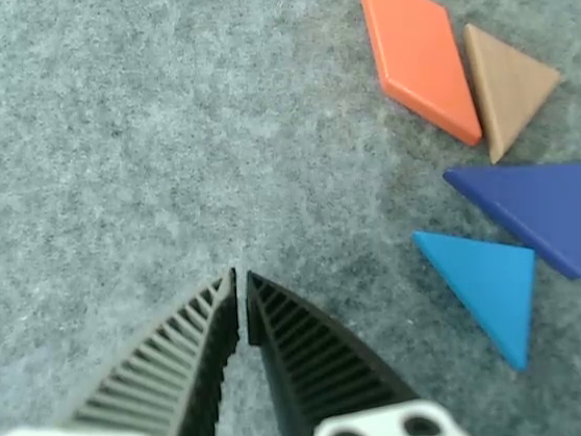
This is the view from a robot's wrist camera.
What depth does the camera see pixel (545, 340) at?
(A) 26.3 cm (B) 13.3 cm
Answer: B
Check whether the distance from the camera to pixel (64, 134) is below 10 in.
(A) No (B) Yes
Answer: B
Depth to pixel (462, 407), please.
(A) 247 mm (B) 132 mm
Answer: B
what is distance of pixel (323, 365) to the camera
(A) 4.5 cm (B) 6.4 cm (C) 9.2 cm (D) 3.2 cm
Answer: C
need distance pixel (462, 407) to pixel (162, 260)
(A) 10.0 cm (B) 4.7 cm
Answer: A
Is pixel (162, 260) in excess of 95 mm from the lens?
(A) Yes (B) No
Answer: A
